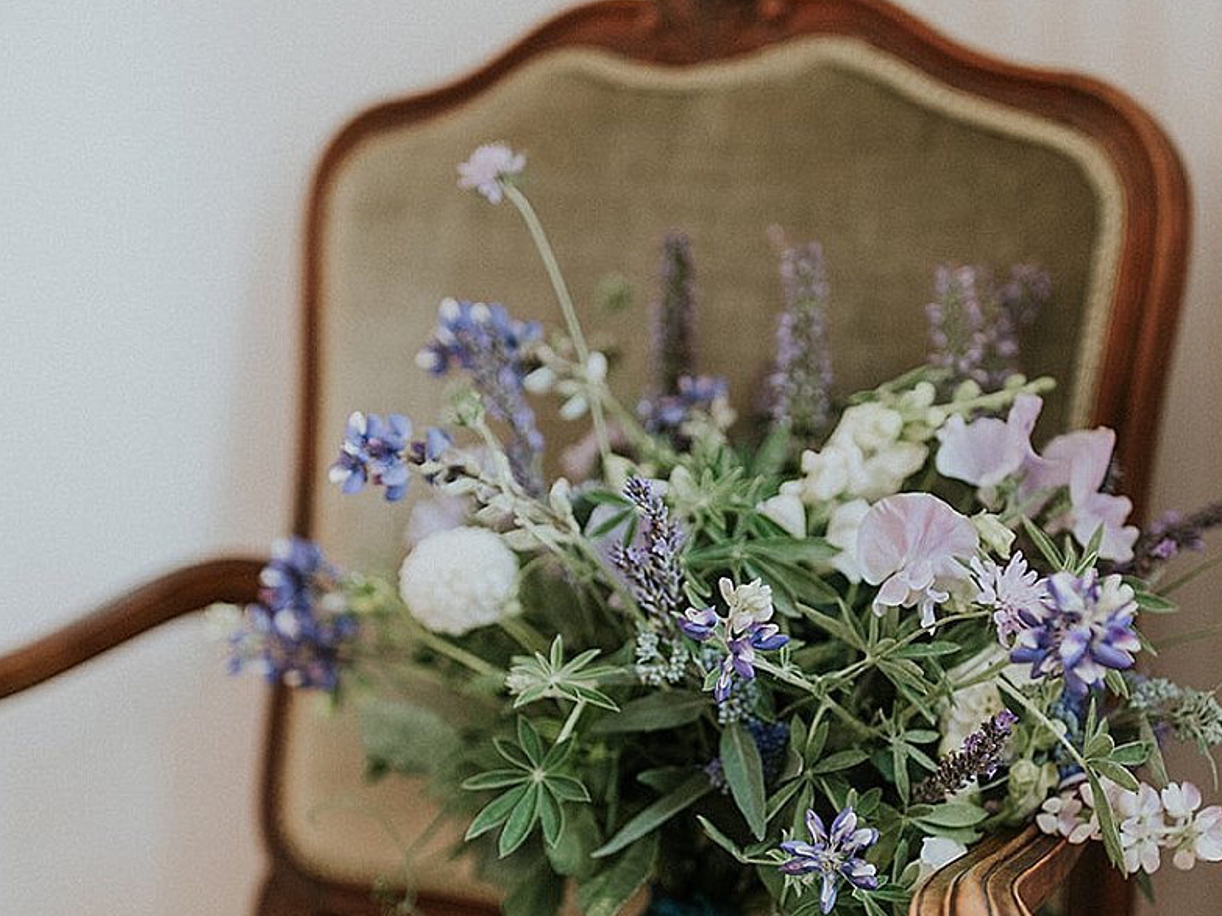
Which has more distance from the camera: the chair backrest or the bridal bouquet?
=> the chair backrest
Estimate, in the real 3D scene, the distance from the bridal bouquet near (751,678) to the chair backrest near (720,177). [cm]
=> ~36.9 cm
